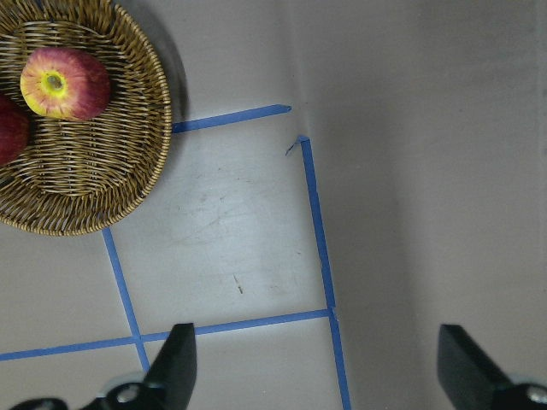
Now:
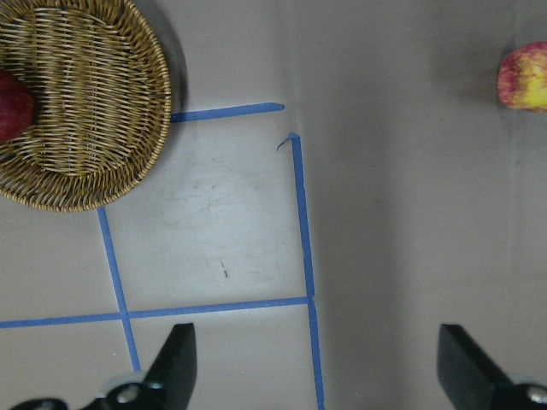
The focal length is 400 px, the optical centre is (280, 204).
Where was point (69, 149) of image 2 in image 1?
[69, 169]
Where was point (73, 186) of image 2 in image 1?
[76, 208]
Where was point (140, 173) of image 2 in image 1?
[144, 190]
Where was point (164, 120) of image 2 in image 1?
[165, 131]
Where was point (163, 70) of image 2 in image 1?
[160, 78]
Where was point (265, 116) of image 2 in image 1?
[271, 120]
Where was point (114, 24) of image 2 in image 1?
[107, 33]
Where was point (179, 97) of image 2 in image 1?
[179, 106]
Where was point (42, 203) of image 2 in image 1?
[44, 228]
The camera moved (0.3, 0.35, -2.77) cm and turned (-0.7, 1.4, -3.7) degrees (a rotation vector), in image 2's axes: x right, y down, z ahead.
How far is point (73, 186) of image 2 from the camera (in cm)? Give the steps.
Match in image 1: (76, 208)
Lens distortion: small
Without the rotation = (76, 208) rotated by (0.7, -1.4, 3.7) degrees = (64, 189)
Parallax in x = 64 - 73 = -9 px, too small to triangulate
Depth ~ 44.9 cm
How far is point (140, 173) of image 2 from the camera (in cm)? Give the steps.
Match in image 1: (144, 190)
Lens distortion: small
Without the rotation = (144, 190) rotated by (0.7, -1.4, 3.7) degrees = (134, 176)
Parallax in x = 134 - 140 = -6 px, too small to triangulate
Depth ~ 42.3 cm
